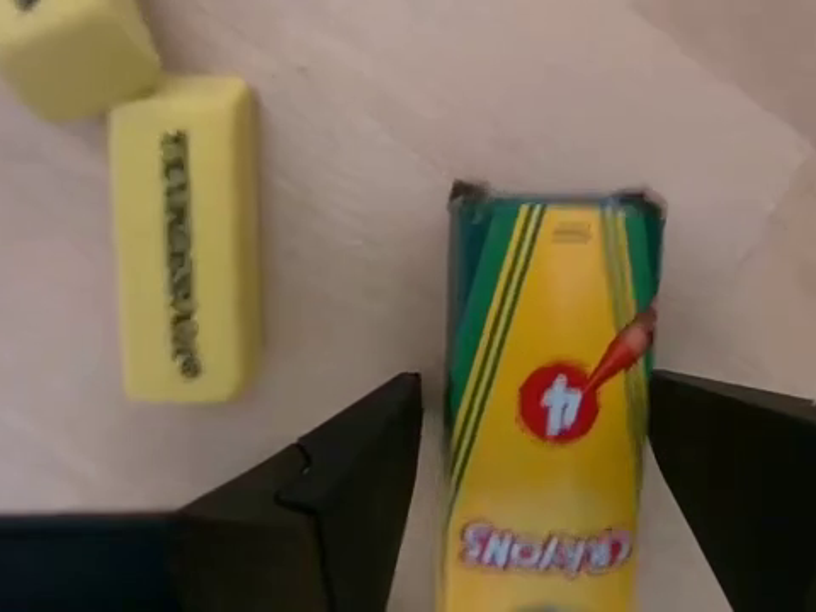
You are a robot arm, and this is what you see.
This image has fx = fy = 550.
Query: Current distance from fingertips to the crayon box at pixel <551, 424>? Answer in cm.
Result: 1.7 cm
